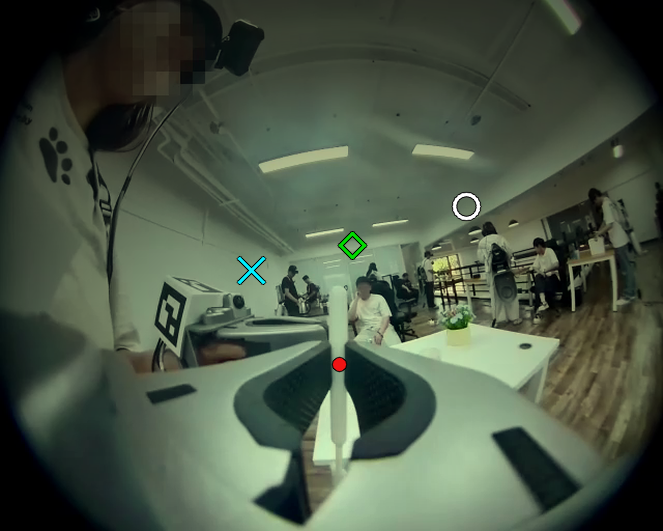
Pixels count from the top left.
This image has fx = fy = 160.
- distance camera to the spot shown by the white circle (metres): 3.31
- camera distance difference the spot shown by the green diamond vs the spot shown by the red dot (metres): 5.42
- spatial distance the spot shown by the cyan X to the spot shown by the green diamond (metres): 3.42
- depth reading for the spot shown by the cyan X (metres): 3.49
